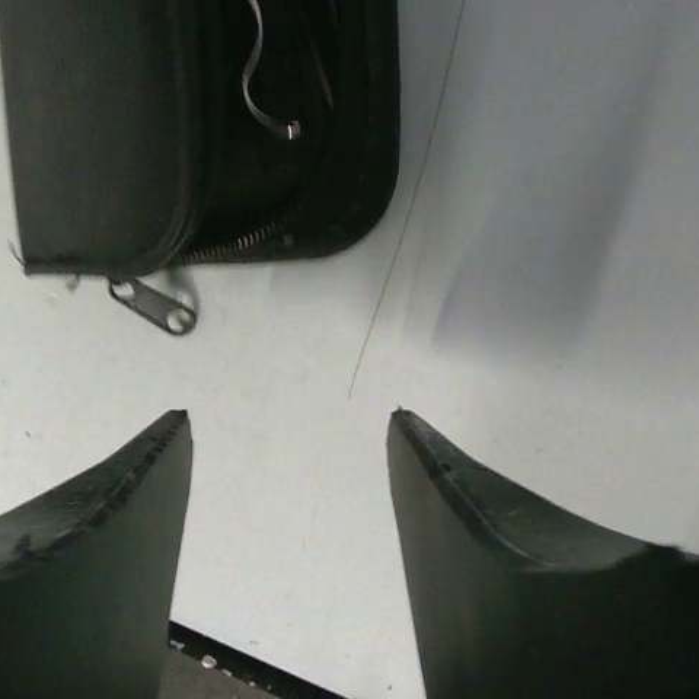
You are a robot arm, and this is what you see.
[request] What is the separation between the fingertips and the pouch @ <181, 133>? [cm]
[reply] That's about 7.0 centimeters.
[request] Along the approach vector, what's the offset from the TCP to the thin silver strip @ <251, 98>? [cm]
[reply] I'd say 7.1 centimeters.
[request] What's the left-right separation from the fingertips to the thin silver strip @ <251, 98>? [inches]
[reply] 0.4 inches left.
